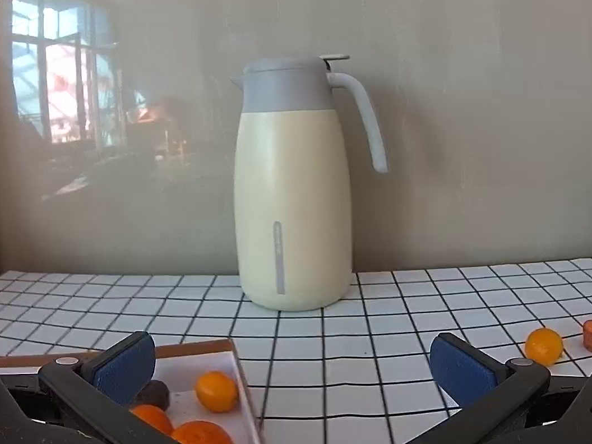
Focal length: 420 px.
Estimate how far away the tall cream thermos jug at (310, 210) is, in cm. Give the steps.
True size ≈ 26.6 cm
Opposite edges: (309, 57), (311, 308)
Apparent size = √((311 − 309)² + (308 − 57)²) = 251 px
Distance from the camera = focal length × true size ÷ apparent size = 420 × 26.6 ÷ 251 = 44.5 cm
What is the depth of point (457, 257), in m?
0.57
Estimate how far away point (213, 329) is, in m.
0.43
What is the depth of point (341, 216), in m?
0.45
